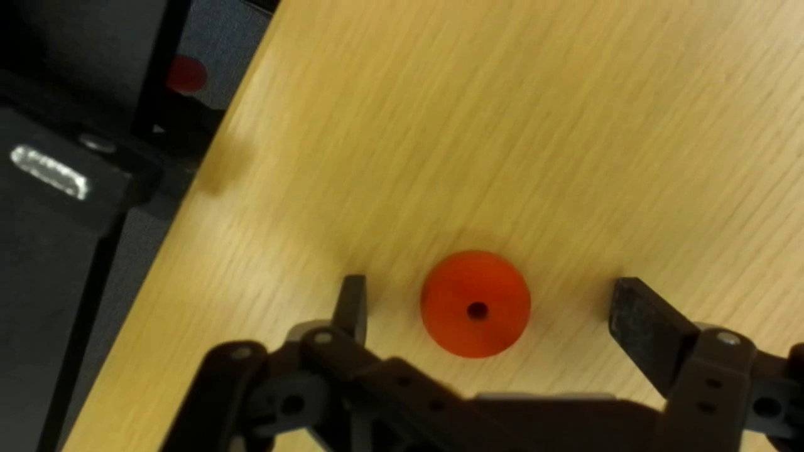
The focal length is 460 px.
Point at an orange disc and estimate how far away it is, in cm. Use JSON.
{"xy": [475, 294], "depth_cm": 15.2}
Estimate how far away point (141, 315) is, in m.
0.17
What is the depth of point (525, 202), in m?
0.15
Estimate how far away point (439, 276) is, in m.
0.15
